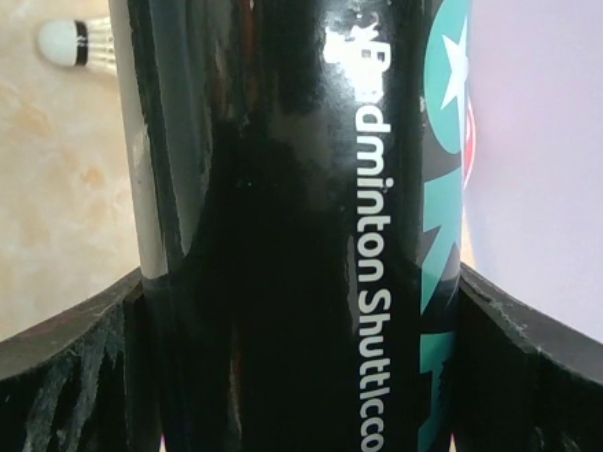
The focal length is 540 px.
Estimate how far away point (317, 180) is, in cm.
8.1
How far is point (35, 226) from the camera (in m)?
0.30
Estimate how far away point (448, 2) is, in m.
0.09
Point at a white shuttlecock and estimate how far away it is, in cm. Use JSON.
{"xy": [81, 44], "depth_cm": 31.3}
